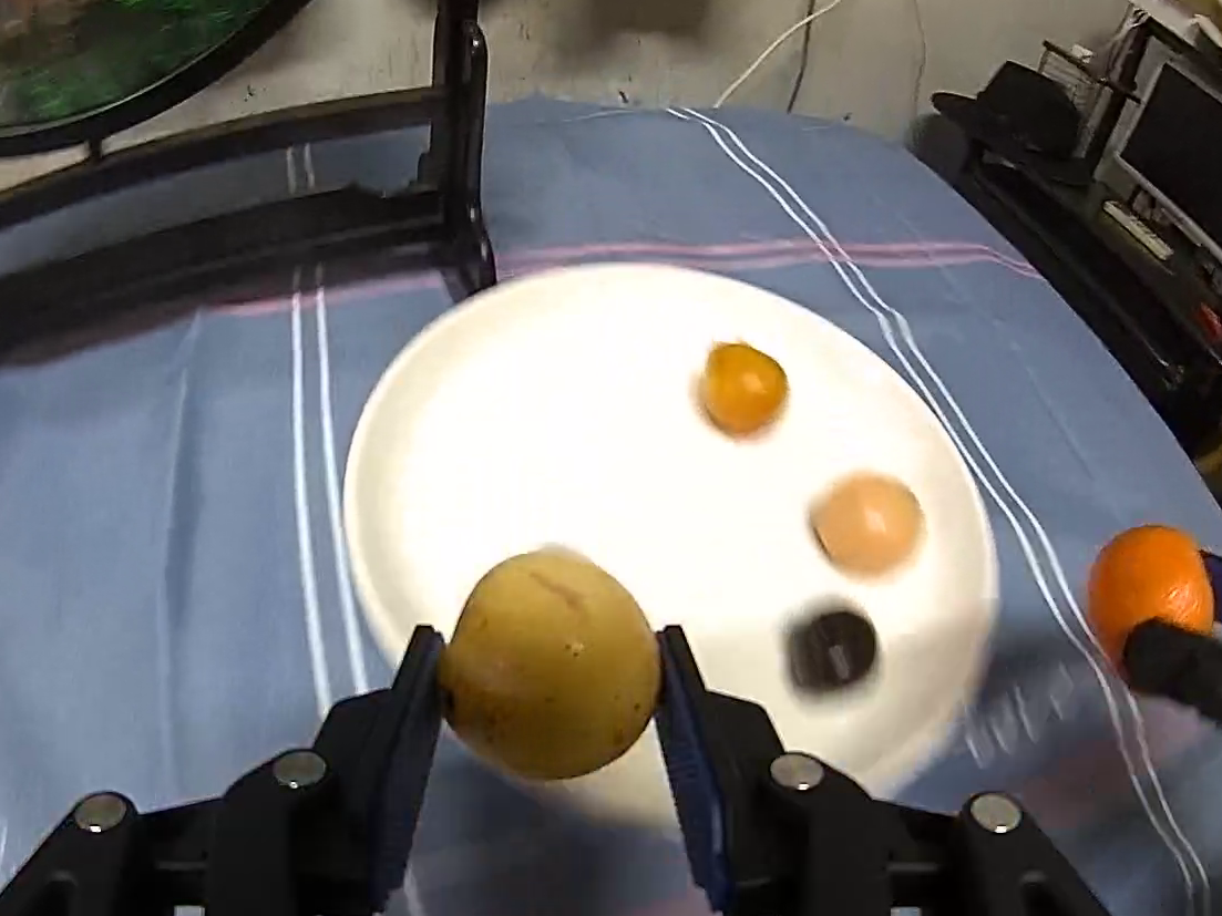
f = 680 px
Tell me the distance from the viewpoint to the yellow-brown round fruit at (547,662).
The distance between the lens and the yellow-brown round fruit at (547,662) is 10.2 centimetres.
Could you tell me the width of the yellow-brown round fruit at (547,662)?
The real-world width of the yellow-brown round fruit at (547,662) is close to 3.5 centimetres.
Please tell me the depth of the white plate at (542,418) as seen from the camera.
The white plate at (542,418) sits 28.9 centimetres from the camera.
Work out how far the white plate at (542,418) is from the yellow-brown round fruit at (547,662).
The direct distance between the white plate at (542,418) and the yellow-brown round fruit at (547,662) works out to 19.4 centimetres.
